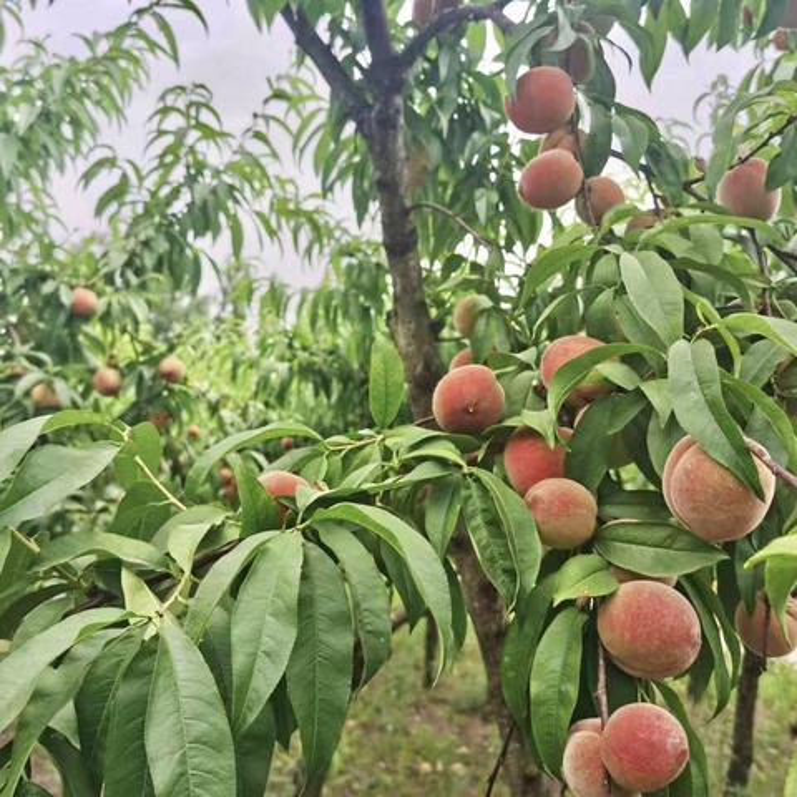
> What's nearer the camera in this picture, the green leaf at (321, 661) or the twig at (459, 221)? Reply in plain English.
Between the green leaf at (321, 661) and the twig at (459, 221), the one closer to the camera is the green leaf.
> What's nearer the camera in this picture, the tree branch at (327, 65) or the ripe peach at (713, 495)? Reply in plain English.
Between the tree branch at (327, 65) and the ripe peach at (713, 495), the one closer to the camera is the ripe peach.
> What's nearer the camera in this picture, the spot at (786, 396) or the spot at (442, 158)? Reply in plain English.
Between the spot at (786, 396) and the spot at (442, 158), the one closer to the camera is the spot at (786, 396).
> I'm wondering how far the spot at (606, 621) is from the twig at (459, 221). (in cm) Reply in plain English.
The direct distance between the twig at (459, 221) and the spot at (606, 621) works out to 53.2 cm.
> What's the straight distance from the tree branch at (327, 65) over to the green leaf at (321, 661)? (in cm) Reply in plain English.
From the tree branch at (327, 65) to the green leaf at (321, 661) it is 78.3 cm.
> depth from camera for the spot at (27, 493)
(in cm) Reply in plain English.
In camera coordinates, the spot at (27, 493) has a depth of 81.5 cm.
